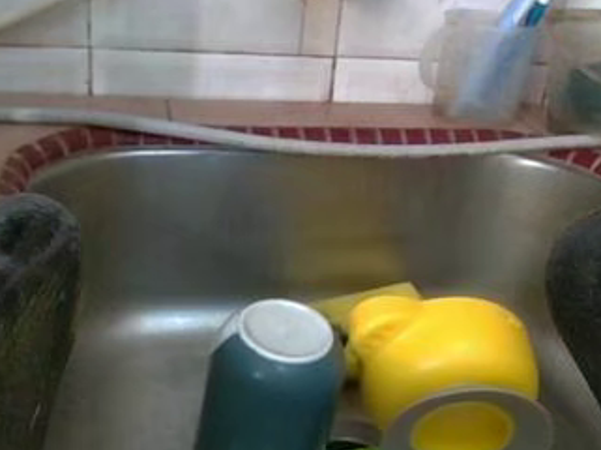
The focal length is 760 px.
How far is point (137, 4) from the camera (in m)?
0.55
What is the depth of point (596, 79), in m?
0.53
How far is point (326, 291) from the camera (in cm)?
57.4
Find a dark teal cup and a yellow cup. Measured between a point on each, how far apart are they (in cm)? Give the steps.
Dark teal cup: at (264, 396), depth ≈ 40.2 cm
Yellow cup: at (448, 375), depth ≈ 41.3 cm
Offset in the image plane ≈ 10.1 cm
Depth offset = 41.3 - 40.2 = 1.1 cm
Straight-line distance = sqrt(offset in the image plane^2 + depth offset^2) = sqrt(10.1^2 + 1.1^2) = 10.2 cm
